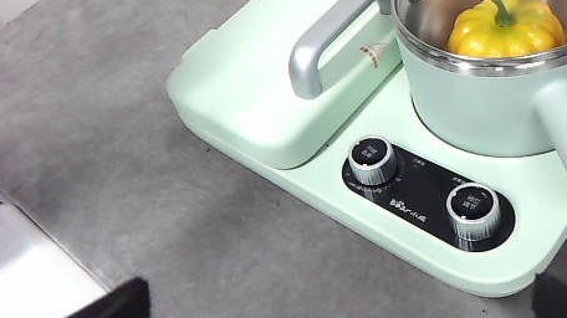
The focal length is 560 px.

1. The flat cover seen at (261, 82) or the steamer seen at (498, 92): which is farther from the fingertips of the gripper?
The flat cover
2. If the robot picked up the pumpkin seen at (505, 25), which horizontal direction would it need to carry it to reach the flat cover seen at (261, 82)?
Left
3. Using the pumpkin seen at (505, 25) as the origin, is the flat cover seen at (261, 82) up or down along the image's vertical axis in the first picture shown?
Down
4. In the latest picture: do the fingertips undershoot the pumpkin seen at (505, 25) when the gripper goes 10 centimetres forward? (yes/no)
Yes
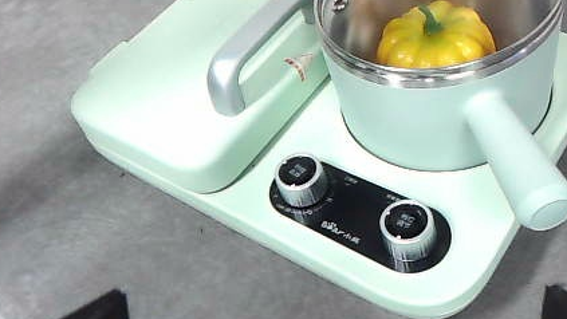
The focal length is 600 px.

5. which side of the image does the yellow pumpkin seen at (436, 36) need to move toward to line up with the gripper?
Left
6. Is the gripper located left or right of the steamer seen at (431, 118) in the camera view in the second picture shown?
Left
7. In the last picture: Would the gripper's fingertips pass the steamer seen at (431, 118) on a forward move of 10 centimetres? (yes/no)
No
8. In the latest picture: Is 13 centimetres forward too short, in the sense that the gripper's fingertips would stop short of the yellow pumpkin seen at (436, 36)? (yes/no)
Yes
